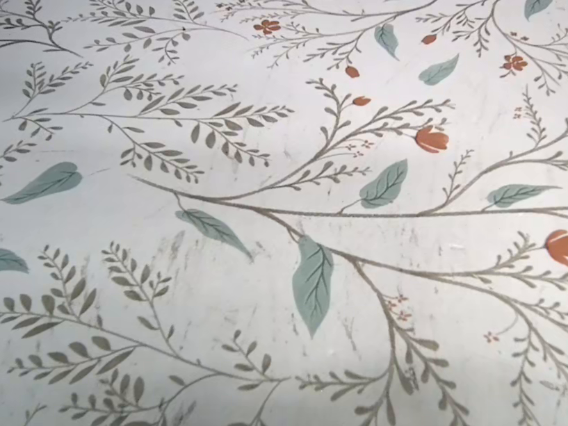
Measured from the camera, the surface at <217, 35> is 28 cm away.
When the surface at <70, 380> and the surface at <532, 51> are compared by camera distance, the farther is the surface at <532, 51>.
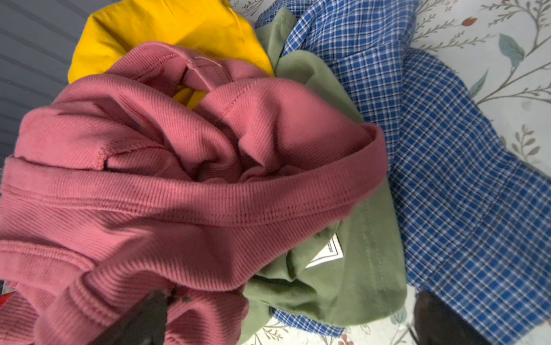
Measured from the camera, the surface at <291, 84> is 14 cm away.
When the surface at <550, 105> and the surface at <443, 30> are compared by camera distance, the farther is the surface at <443, 30>.
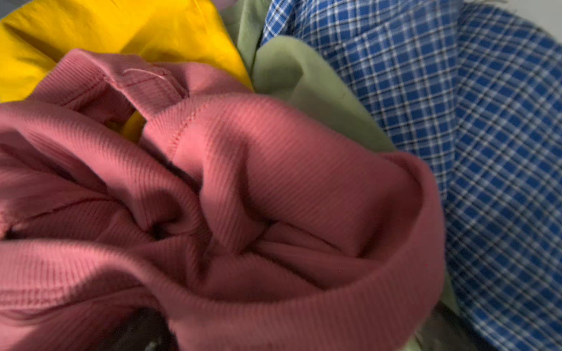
Measured from the camera, the surface at <504, 94> is 9 cm away.
When the surface at <34, 236> and the surface at <78, 98> are compared by camera distance, the farther is the surface at <78, 98>.
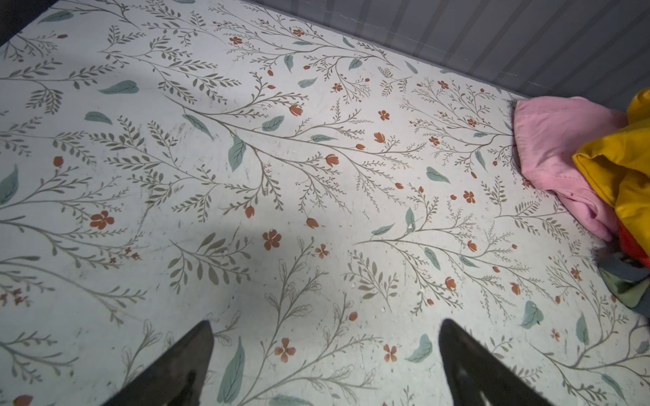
Measured from the camera, the surface at <496, 55> is 40 cm away.
When the surface at <280, 151> and the surface at <259, 63> are compared by camera distance, the farther is the surface at <259, 63>.
